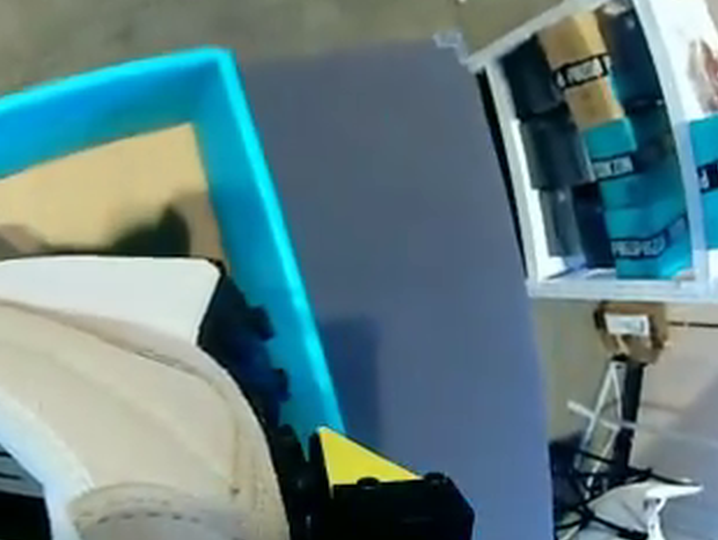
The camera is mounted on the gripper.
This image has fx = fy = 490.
- Of the spot at pixel [679, 425] and the spot at pixel [668, 191], which is a longer way from the camera?
- The spot at pixel [679, 425].
- Given 2 ft, is the spot at pixel [26, 5] nearer the camera than that? Return a boolean.
- False
- Does the camera see the spot at pixel [431, 399] from a shorter distance than the spot at pixel [570, 249]? Return a boolean.
- True
